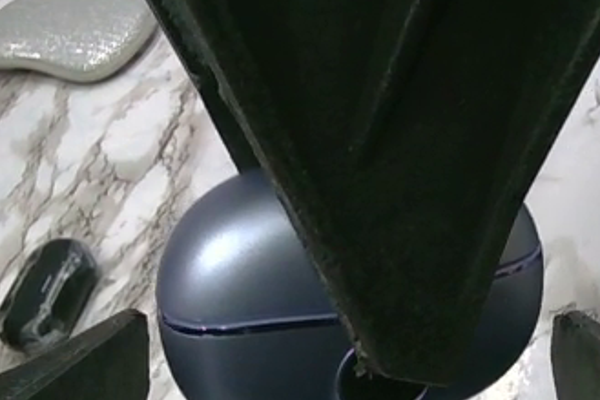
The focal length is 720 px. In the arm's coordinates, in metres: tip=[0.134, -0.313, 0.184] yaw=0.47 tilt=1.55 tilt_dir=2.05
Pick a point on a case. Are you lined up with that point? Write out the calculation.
Case: pixel (228, 315)
Spot straight below the gripper: (350, 330)
Gap right in the picture ≈ -0.007 m
Gap up in the picture ≈ -0.023 m, ignoring height (the point only appears above the landing spot because of the viewpoint)
Picture right, in the arm's axes = (cos(yaw), sin(yaw)) = (cos(0.47), sin(0.47)) = (0.892, 0.453)
Picture up, in the arm's axes = (-sin(yaw), cos(yaw)) = (-0.453, 0.892)
Move = gap right × picture right + gap up × picture up = -0.007 × (0.892, 0.453) + (-0.023) × (-0.453, 0.892) = (0.004, -0.024) m
New position = tip + move = (0.134, -0.313) + (0.004, -0.024) = (0.138, -0.337) m
Length of the move = √(0.004² + (-0.024)²) = 0.024 m
Lined up (within 0.02 m)? 0.024 ≥ 0.02, so no
